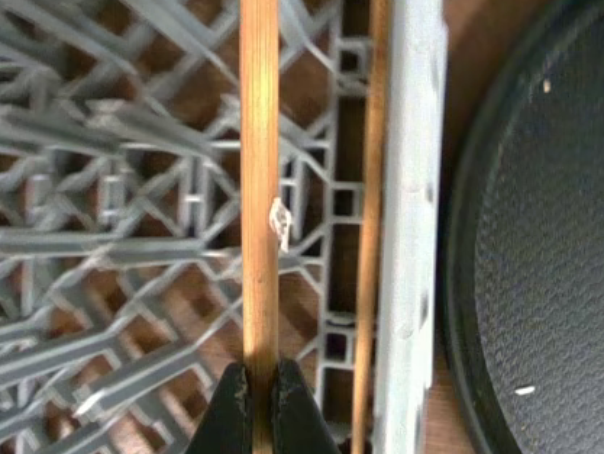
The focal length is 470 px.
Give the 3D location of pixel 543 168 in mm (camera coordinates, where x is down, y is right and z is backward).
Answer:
(-26, 106, -213)

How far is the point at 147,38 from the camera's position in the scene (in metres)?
0.255

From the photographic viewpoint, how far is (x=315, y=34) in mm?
225

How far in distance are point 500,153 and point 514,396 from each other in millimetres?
108

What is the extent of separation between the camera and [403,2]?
13.4cm

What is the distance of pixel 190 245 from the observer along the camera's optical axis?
8.94 inches

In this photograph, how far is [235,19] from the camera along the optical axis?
0.240 m

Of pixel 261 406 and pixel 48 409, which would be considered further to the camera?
pixel 48 409

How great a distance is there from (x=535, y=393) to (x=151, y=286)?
0.187m

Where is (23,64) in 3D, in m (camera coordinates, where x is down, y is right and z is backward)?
(-0.096, -0.165, -0.264)

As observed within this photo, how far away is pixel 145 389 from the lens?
193mm

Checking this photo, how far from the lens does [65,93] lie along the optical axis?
9.81 inches

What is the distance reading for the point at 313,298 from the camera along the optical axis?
23.4 centimetres

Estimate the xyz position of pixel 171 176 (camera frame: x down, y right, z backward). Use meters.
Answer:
(-0.027, -0.068, -0.242)

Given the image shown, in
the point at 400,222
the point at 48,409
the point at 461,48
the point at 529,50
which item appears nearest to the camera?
the point at 400,222

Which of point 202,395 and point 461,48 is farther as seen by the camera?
point 202,395

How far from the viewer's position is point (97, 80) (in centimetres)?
25.6

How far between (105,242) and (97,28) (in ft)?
0.361

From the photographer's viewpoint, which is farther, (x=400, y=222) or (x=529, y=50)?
(x=529, y=50)

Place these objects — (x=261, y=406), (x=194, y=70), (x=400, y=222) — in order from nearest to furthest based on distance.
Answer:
1. (x=261, y=406)
2. (x=400, y=222)
3. (x=194, y=70)

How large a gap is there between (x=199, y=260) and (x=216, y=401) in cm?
16.5

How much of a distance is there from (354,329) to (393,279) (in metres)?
0.091
